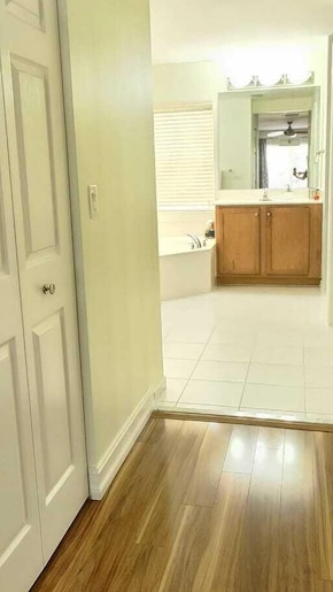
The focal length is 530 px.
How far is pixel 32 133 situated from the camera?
63.0 inches

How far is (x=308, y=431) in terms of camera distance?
2.55 m

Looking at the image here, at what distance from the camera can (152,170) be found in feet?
8.85

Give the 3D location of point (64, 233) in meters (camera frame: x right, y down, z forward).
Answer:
(-0.36, -0.22, 1.84)

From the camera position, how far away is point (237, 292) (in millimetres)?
5395

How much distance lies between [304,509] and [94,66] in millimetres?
1850

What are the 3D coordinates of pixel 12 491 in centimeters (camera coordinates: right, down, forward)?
(-44, 56, 154)

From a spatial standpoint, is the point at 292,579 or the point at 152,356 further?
the point at 152,356

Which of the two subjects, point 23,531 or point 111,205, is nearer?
point 23,531

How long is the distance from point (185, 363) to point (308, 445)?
46.3 inches

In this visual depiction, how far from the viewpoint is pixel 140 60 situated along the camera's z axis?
8.09 ft

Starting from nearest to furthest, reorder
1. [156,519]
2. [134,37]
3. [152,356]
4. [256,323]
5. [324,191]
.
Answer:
[156,519] < [134,37] < [152,356] < [256,323] < [324,191]

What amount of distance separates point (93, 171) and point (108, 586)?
1.42 m

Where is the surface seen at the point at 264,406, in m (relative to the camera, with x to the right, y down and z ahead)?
(0.52, 0.58, 2.81)

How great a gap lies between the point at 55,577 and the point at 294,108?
203 inches

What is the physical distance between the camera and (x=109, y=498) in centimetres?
215

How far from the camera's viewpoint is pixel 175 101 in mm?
5775

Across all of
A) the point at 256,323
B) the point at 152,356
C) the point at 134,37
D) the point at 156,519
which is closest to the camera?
the point at 156,519

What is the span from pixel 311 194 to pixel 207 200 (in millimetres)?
1152

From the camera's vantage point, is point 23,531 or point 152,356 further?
point 152,356

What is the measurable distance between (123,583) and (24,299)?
953mm

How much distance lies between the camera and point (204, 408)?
111 inches

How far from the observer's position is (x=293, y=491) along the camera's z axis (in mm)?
2117
